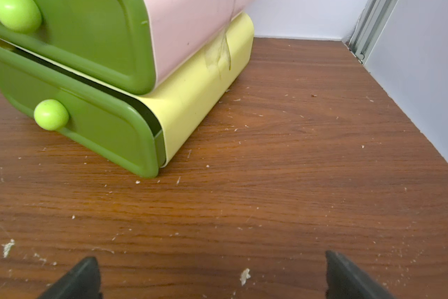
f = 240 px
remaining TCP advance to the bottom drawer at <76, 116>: 12.1 cm
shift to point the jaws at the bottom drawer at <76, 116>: 10.9 cm to the left, then 1.0 cm up
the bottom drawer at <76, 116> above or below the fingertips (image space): above
